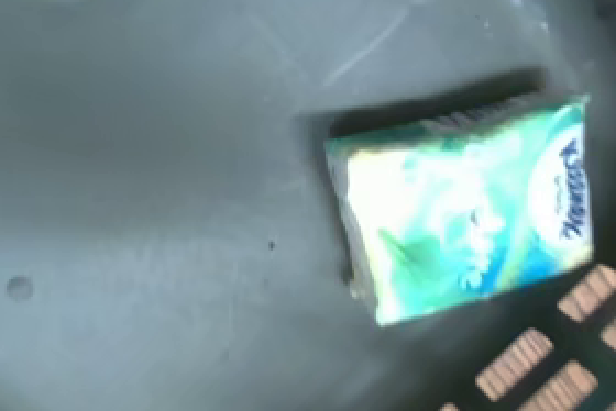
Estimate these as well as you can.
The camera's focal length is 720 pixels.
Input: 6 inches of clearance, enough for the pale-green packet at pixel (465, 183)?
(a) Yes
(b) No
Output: (a) Yes
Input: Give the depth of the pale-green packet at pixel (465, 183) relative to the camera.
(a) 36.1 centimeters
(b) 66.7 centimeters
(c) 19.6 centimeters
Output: (c) 19.6 centimeters
